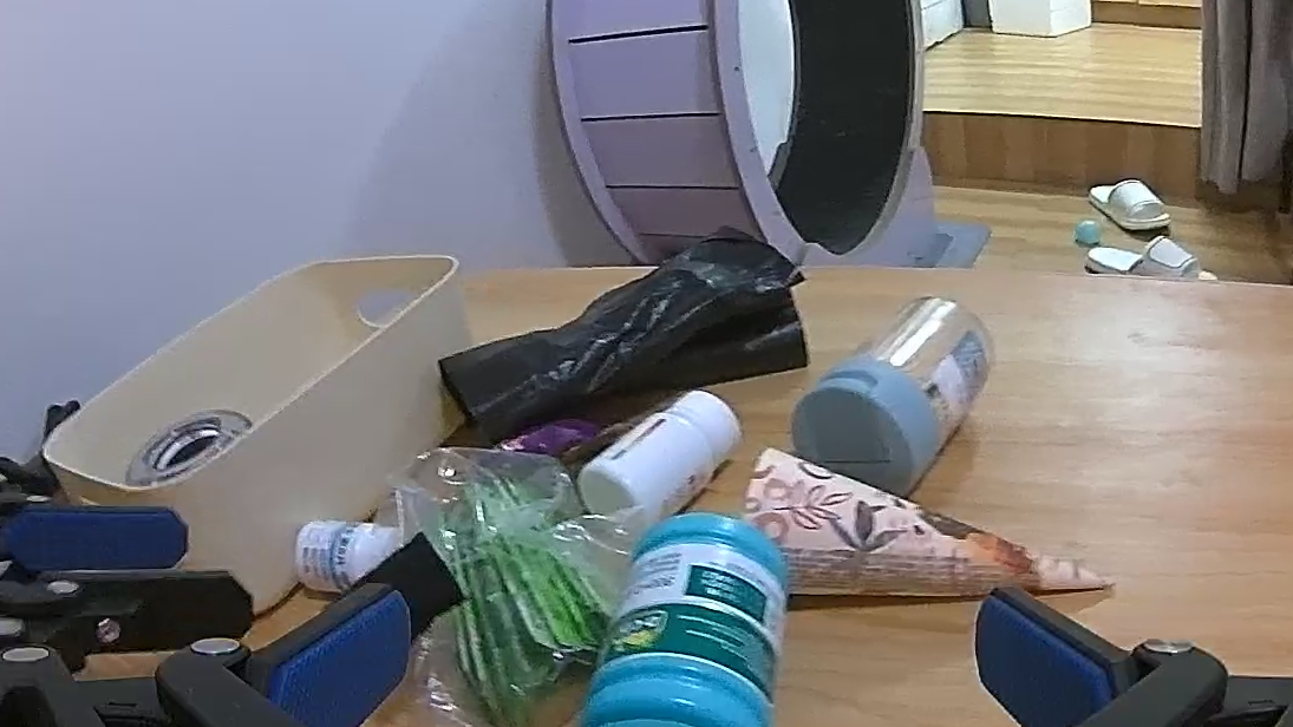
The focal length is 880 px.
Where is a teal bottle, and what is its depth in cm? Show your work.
Location: (686, 662)
Edges: (598, 665), (773, 698)
Apparent size = sqrt((773 - 598)**2 + (698 - 665)**2) = 178 px
Physical size ~ 4.3 cm
Distance from the camera = focal length * physical size / apparent size = 880 * 4.3 / 178 = 21.3 cm
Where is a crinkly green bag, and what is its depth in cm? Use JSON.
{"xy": [515, 580], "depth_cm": 25.2}
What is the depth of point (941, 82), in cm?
226.7
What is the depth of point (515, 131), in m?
1.269
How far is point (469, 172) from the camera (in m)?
1.205
